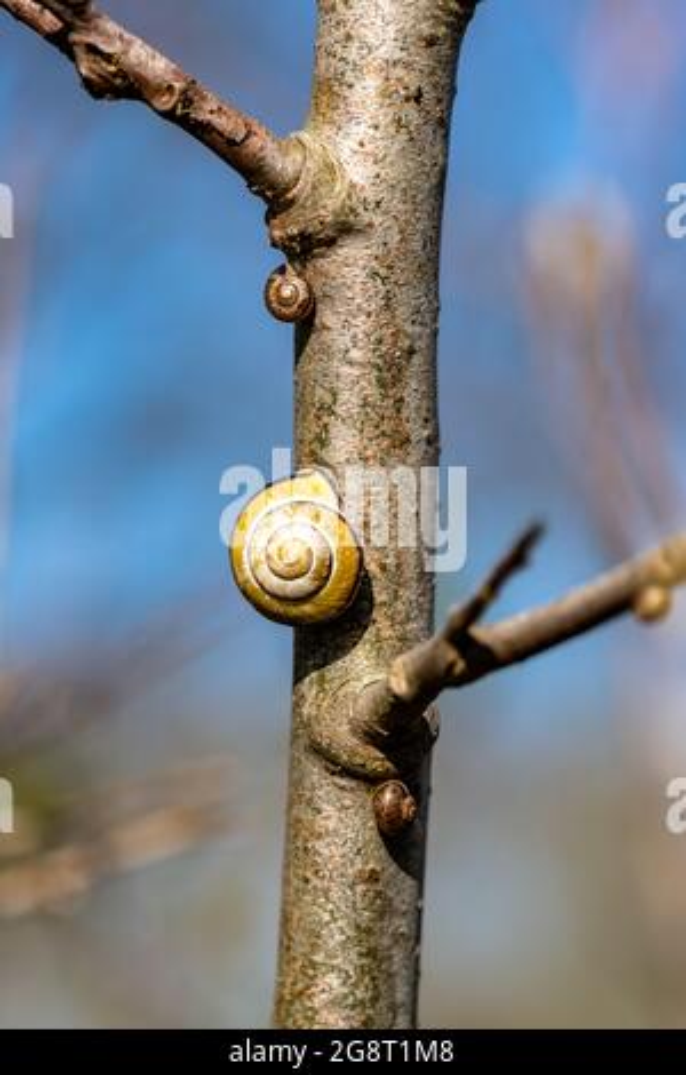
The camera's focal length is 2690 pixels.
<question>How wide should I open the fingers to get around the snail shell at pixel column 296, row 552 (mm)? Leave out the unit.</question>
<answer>21</answer>
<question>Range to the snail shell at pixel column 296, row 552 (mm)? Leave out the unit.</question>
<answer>389</answer>
